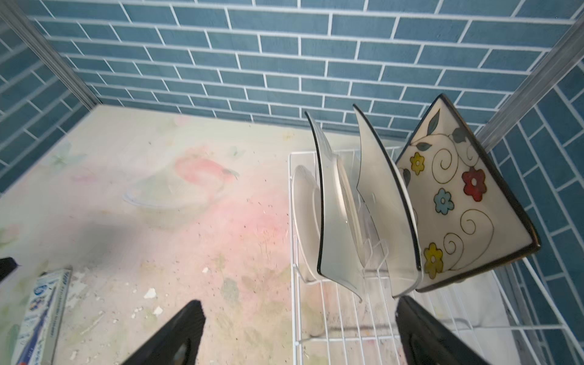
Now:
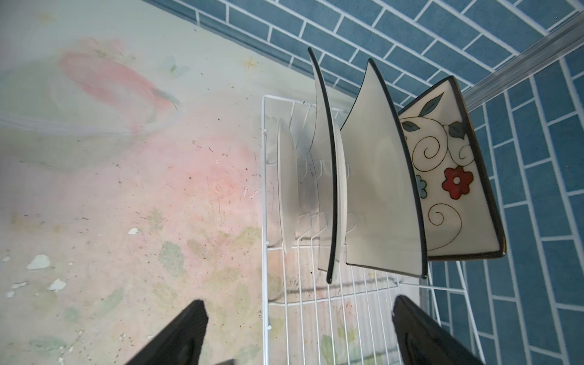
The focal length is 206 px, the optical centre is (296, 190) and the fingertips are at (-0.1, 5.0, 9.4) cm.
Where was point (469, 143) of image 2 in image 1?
[470, 143]
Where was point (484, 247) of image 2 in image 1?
[519, 243]
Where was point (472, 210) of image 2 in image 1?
[496, 207]
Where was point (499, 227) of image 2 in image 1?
[524, 217]
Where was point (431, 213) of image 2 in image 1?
[463, 223]
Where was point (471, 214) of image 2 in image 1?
[497, 212]
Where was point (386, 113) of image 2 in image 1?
[373, 138]
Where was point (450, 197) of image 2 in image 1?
[474, 201]
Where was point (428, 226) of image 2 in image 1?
[463, 236]
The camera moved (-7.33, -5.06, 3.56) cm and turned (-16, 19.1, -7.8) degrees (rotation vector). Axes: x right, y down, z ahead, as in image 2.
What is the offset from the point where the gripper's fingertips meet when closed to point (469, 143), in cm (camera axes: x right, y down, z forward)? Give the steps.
Same point in image 1: (470, 143)
Lens distortion: small
With the camera's turn undone = (470, 143) rotated by (16, -19.1, 7.8) degrees = (392, 111)
Disparity in x = 392 - 469 = -77 px
Pixels from centre = 392 - 296 = 96 px
Depth = (focal length · move right - pixels from centre · move ahead) / disparity = (206 · (-7.33) - 96 · 3.56) / (-77) = (-1509.98 - 341.76) / (-77) = -1851.74 / (-77) = 24.0 cm
Right of the camera ≈ 20.1 cm
Down from the camera ≈ -5.3 cm
From the fingertips = (right, down, depth) - fingertips = (20.1, -5.3, 24.0) - (-0.1, 5.0, 9.4) = (20.2, -10.3, 14.6) cm
Between the fingers? no
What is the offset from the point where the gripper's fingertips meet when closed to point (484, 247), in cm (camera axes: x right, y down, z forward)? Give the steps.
Same point in image 1: (519, 243)
Lens distortion: small
With the camera's turn undone = (519, 243) rotated by (16, -19.1, 7.8) degrees = (398, 197)
Disparity in x = 398 - 484 = -86 px
Pixels from centre = 398 - 296 = 102 px
Depth = (focal length · move right - pixels from centre · move ahead) / disparity = (206 · (-7.33) - 102 · 3.56) / (-86) = (-1509.98 - 363.12) / (-86) = -1873.1 / (-86) = 21.8 cm
Right of the camera ≈ 19.9 cm
Down from the camera ≈ 5.5 cm
From the fingertips = (right, down, depth) - fingertips = (19.9, 5.5, 21.8) - (-0.1, 5.0, 9.4) = (20.0, 0.5, 12.4) cm
Between the fingers? no
